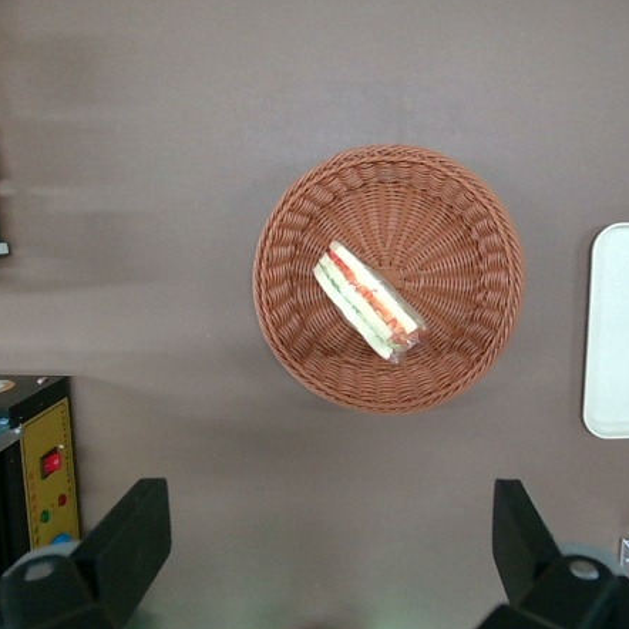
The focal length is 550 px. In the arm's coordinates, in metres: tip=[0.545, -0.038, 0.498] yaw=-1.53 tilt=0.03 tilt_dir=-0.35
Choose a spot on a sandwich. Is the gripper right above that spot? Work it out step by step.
Sandwich: pixel (367, 305)
Spot straight below the gripper: (358, 306)
Offset right in the picture ≈ 0.010 m
Offset up in the picture ≈ 0.002 m
Picture right, in the arm's axes = (cos(yaw), sin(yaw)) = (cos(-1.53), sin(-1.53)) = (0.041, -0.999)
Picture up, in the arm's axes = (-sin(yaw), cos(yaw)) = (0.999, 0.041)
Move = offset right × picture right + offset up × picture up = 0.010 × (0.041, -0.999) + 0.002 × (0.999, 0.041) = (0.002, -0.010) m
New position = tip + move = (0.545, -0.038) + (0.002, -0.010) = (0.547, -0.048) m
Distance to move = √(0.002² + (-0.010)²) = 0.010 m
Lined up (within 0.02 m)? 0.010 < 0.02, so yes
